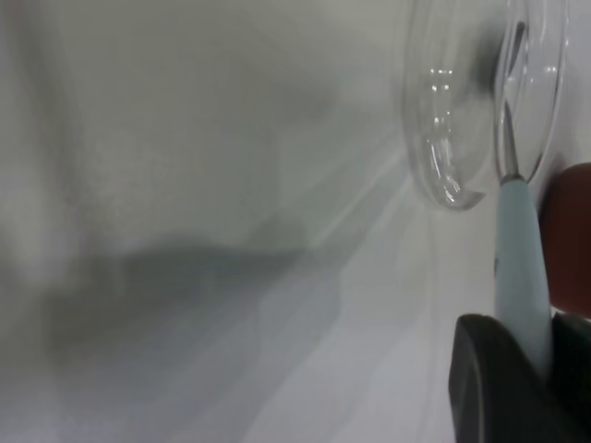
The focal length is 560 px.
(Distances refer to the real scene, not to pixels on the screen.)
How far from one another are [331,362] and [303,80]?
0.265 feet

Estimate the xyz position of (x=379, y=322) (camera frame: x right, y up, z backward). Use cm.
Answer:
(2.5, -3.1, -18.3)

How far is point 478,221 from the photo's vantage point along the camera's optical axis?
0.239 meters

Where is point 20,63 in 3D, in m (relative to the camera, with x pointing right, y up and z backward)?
(-0.037, 0.021, -0.074)

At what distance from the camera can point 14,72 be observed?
7.4 centimetres

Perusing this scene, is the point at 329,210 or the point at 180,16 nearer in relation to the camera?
the point at 180,16

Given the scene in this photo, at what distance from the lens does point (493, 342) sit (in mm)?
110

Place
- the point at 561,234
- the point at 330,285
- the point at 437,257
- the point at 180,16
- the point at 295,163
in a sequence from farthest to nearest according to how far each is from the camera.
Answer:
the point at 561,234, the point at 437,257, the point at 330,285, the point at 295,163, the point at 180,16

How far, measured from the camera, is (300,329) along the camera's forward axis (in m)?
0.144

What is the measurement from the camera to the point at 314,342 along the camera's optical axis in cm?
15.1

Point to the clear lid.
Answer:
(452, 111)

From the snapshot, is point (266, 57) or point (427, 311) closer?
point (266, 57)

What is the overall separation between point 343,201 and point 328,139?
0.019 metres

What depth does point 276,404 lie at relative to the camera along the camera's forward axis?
0.142m

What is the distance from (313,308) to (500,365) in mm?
55

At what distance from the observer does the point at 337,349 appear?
0.533 feet

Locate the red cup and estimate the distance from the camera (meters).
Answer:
(568,240), 0.313 meters

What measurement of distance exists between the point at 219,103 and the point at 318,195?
0.134 feet

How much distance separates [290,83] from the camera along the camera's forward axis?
12.0 centimetres
